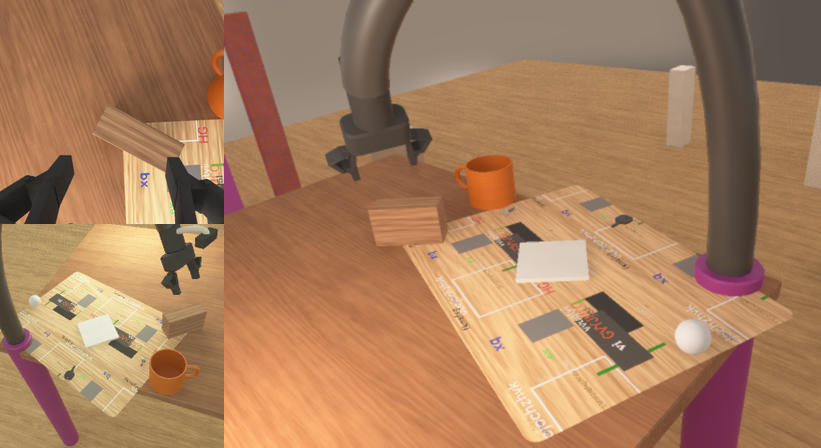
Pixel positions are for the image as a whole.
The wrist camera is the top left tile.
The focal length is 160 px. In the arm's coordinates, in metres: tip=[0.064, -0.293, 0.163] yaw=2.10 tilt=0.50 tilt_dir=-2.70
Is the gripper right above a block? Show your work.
Block: at (137, 137)
Going straight down, the gripper lands at: (121, 146)
Error right in the picture ≈ 0.022 m
Error up in the picture ≈ 0.020 m
Picture right, in the arm's axes = (cos(yaw), sin(yaw)) = (cos(2.10), sin(2.10)) = (-0.505, 0.863)
Picture up, in the arm's axes = (-sin(yaw), cos(yaw)) = (-0.863, -0.505)
Move = error right × picture right + error up × picture up = 0.022 × (-0.505, 0.863) + 0.020 × (-0.863, -0.505) = (-0.028, 0.009) m
Target = tip + move = (0.064, -0.293) + (-0.028, 0.009) = (0.036, -0.284) m
Length of the move = √((-0.028)² + 0.009²) = 0.029 m
Lined up (within 0.02 m)? 0.029 ≥ 0.02, so no
